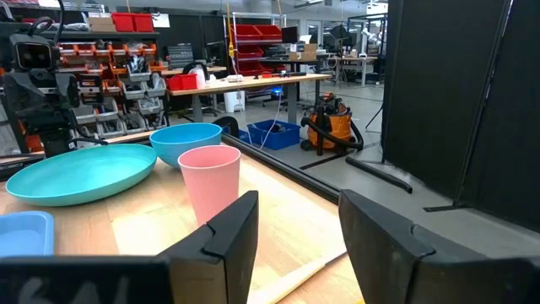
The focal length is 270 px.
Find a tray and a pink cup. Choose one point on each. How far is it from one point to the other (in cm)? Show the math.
Tray: pixel (83, 176), depth: about 55.7 cm
Pink cup: pixel (213, 186), depth: about 33.6 cm
Gap in the image plane: about 31.5 cm
Depth gap = 55.7 - 33.6 = 22.1 cm
Total distance = sqrt(gap in the image plane^2 + depth gap^2) = sqrt(31.5^2 + 22.1^2) = 38.5 cm
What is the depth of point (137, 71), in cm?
201.2
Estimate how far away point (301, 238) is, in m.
0.369
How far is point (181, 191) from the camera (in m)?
0.502
